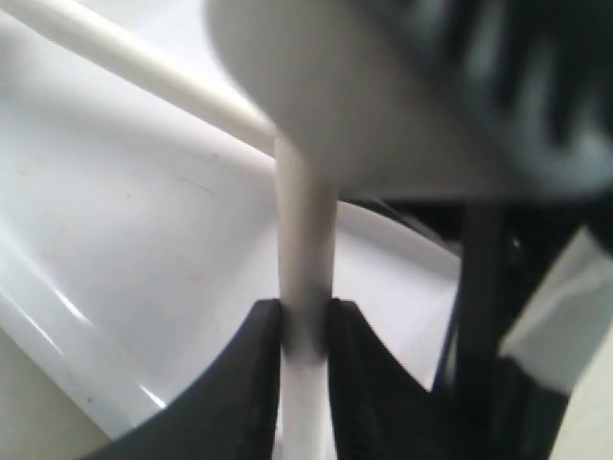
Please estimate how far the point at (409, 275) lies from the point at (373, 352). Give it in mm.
About 120mm
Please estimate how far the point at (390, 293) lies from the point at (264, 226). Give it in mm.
About 62mm
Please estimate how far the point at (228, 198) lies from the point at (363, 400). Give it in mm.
About 117mm
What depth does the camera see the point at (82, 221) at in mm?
About 158mm
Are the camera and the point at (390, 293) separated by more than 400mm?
No
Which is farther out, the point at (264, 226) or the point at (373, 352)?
The point at (264, 226)
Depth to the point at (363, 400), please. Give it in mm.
About 75mm
